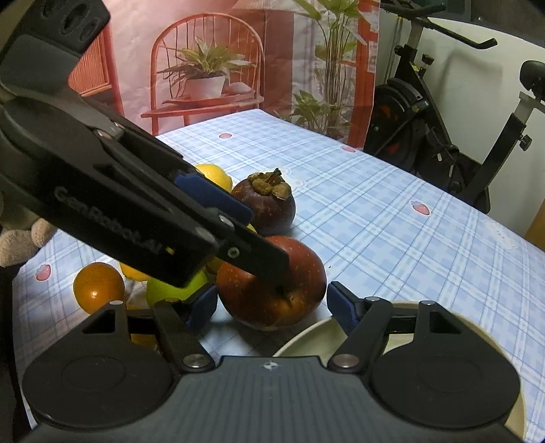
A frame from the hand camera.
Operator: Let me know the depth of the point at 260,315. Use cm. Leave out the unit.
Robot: 12.2
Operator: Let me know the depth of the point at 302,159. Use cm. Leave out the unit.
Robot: 36.6
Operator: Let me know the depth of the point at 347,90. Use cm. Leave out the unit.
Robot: 92.4
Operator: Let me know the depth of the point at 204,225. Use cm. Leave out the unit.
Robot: 9.0
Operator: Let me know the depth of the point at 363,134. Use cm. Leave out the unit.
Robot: 107.1
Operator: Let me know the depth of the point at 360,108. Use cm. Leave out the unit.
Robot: 98.4
